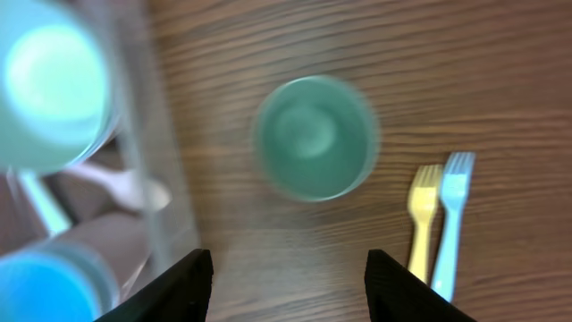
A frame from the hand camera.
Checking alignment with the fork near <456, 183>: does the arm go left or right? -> right
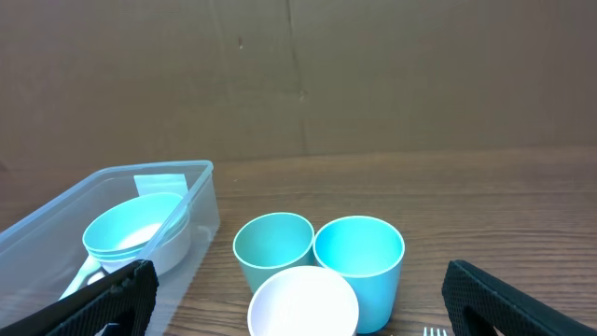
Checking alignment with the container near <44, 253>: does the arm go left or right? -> left
